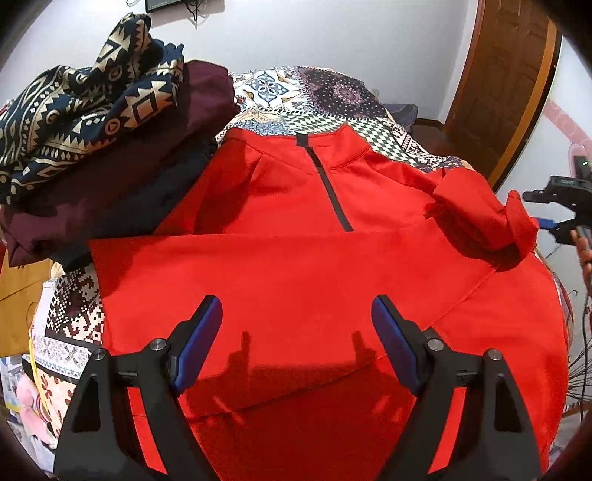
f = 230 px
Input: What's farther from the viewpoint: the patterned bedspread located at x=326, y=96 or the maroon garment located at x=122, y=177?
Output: The patterned bedspread
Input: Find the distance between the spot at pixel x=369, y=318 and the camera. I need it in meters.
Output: Around 0.176 meters
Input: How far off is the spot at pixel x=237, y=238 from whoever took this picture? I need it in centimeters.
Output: Around 21.4 centimeters
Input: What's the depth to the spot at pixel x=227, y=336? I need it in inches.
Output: Around 6.3 inches
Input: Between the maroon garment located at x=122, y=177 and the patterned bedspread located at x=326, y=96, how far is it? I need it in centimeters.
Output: Around 53.8 centimeters
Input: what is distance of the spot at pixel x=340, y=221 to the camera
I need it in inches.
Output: Around 10.3 inches
